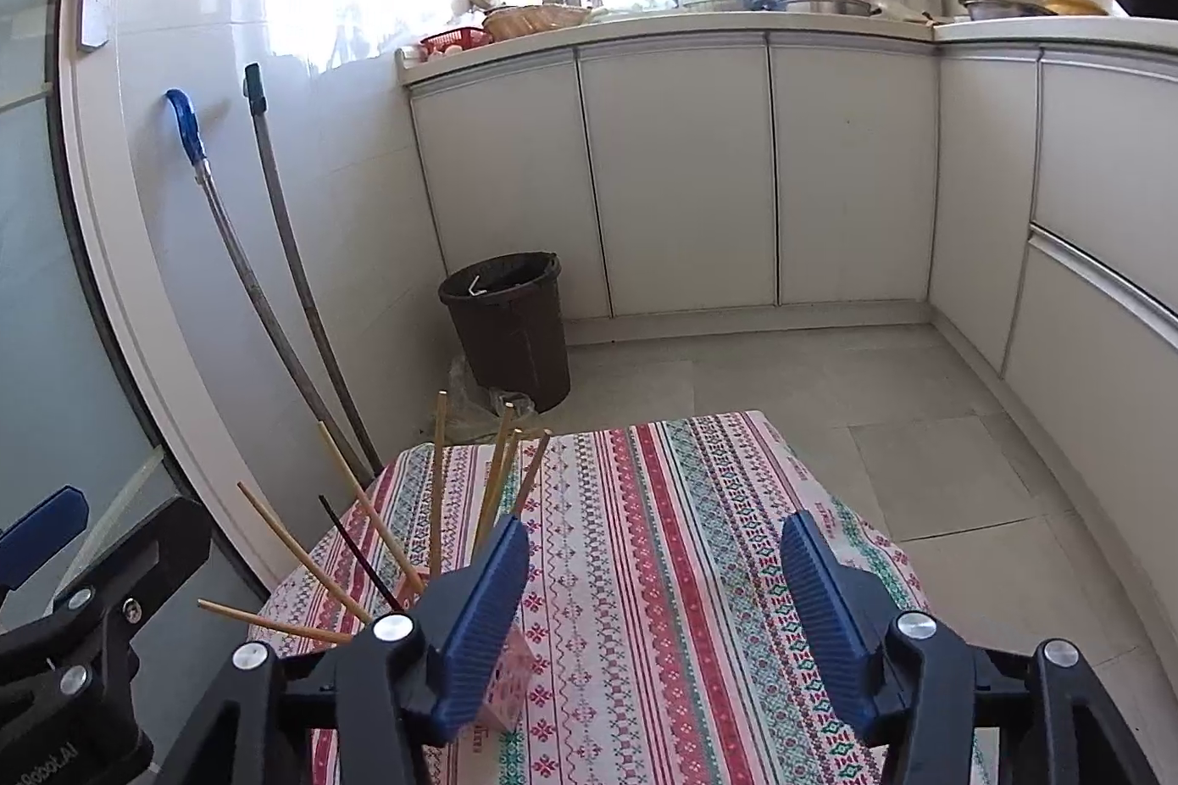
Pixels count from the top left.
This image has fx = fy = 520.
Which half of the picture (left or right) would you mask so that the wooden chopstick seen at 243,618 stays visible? right
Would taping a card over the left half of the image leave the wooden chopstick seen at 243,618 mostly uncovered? no
